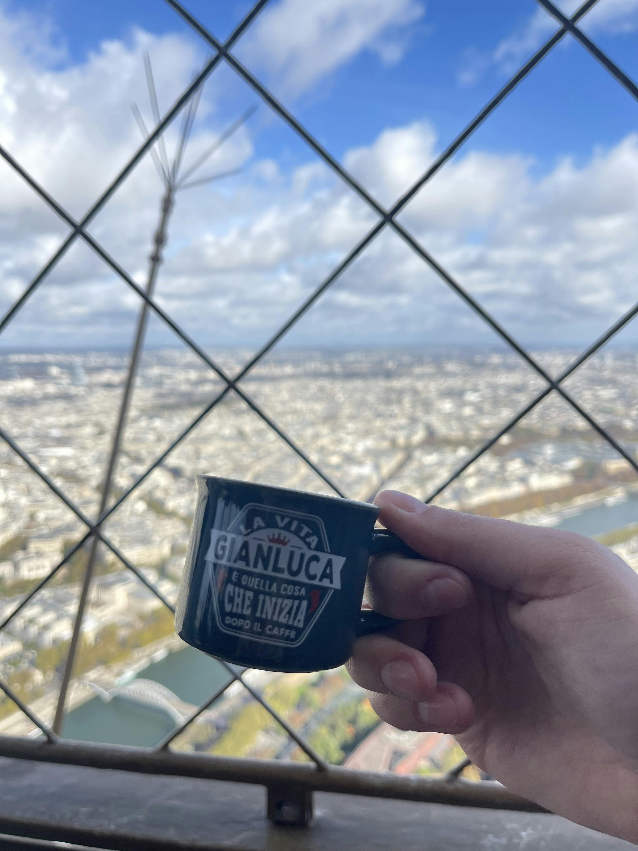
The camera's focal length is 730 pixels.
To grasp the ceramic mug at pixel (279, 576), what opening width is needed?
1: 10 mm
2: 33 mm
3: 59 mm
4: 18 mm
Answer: 3: 59 mm
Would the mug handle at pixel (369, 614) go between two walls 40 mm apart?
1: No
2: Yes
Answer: 2: Yes
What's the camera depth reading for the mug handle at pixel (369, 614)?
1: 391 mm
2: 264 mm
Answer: 2: 264 mm
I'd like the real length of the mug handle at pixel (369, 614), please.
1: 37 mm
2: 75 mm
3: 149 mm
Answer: 1: 37 mm
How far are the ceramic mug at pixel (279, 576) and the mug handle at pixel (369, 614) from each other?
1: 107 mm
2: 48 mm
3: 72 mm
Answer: 2: 48 mm
